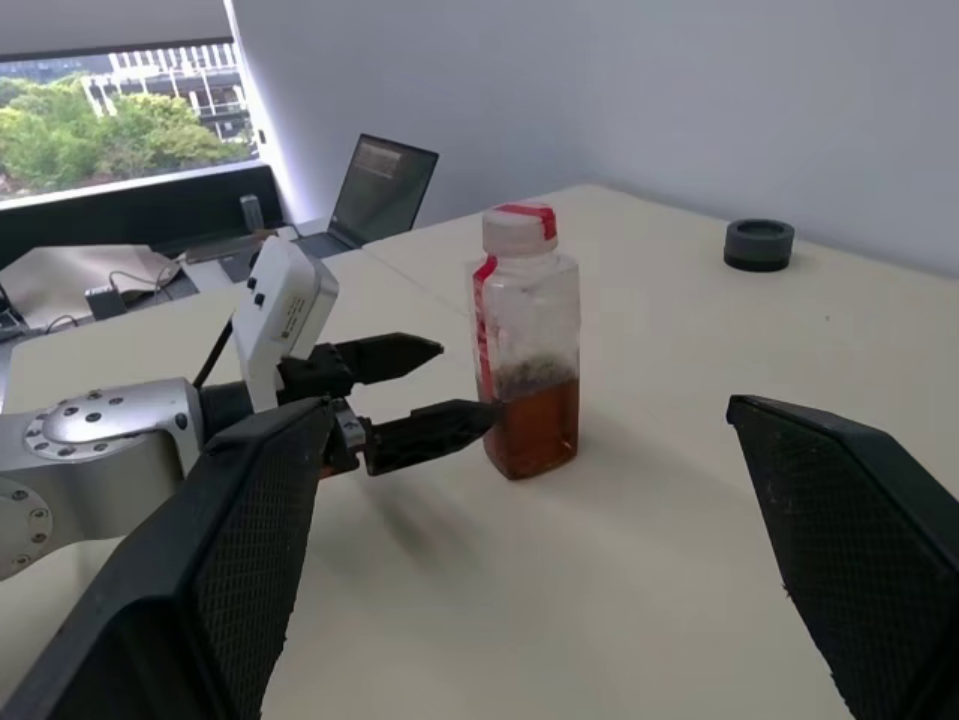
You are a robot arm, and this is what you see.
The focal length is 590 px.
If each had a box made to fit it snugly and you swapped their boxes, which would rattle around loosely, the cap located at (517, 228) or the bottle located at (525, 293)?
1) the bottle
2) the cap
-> 2)
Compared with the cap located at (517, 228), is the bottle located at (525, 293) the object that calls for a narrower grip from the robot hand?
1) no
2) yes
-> 1)
